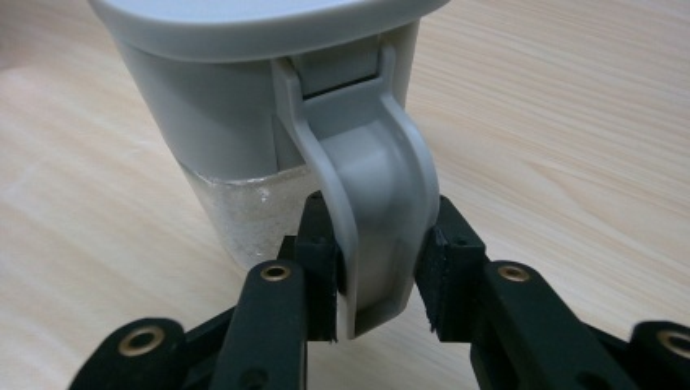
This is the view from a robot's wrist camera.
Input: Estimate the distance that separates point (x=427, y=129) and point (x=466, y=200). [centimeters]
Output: Best guess: 5.0 centimeters.
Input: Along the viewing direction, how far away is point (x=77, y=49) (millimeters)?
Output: Roughly 231 millimeters from the viewpoint.
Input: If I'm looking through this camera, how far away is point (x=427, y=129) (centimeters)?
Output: Point (x=427, y=129) sits about 20.3 centimeters away.
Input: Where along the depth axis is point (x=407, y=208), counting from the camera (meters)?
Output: Point (x=407, y=208) sits about 0.082 meters away.
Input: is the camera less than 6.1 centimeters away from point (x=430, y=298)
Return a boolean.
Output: False
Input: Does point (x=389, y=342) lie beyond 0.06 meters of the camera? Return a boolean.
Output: True
